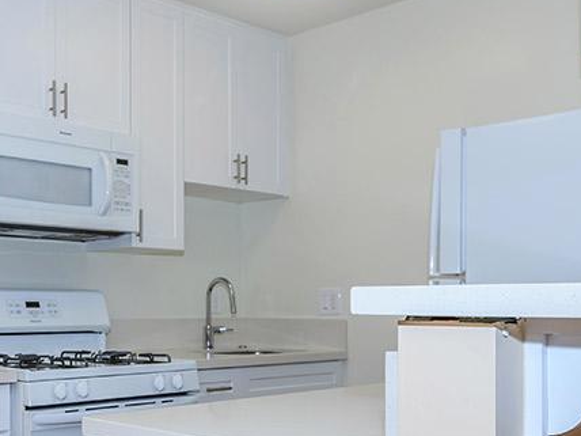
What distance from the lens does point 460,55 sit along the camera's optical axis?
3737 mm

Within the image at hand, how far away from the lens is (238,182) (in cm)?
393

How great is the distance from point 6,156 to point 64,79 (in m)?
0.44

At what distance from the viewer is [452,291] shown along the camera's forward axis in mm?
1033

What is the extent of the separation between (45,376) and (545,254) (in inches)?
58.4

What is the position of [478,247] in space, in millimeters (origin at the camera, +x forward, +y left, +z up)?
(2213, -443, -82)

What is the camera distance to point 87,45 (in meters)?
3.27

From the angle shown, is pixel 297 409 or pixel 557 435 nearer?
pixel 557 435

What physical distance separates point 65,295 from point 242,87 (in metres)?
1.31

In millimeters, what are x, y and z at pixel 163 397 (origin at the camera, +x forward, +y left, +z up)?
(2963, 457, -648)

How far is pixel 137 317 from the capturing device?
3767mm

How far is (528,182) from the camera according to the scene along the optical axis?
2146mm

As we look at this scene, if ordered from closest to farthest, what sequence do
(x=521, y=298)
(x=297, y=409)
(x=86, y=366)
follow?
(x=521, y=298), (x=297, y=409), (x=86, y=366)

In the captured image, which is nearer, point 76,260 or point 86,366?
point 86,366

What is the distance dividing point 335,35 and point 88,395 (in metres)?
2.21

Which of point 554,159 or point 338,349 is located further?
point 338,349

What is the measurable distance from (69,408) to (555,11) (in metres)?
2.32

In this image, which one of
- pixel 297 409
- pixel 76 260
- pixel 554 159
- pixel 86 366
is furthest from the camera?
pixel 76 260

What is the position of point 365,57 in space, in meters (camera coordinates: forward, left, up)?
(4.02, -0.30, 0.70)

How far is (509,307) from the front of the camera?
975 mm

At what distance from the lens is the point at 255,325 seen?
423 centimetres

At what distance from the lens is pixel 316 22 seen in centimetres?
413

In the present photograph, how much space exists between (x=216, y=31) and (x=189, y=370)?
1.62 meters
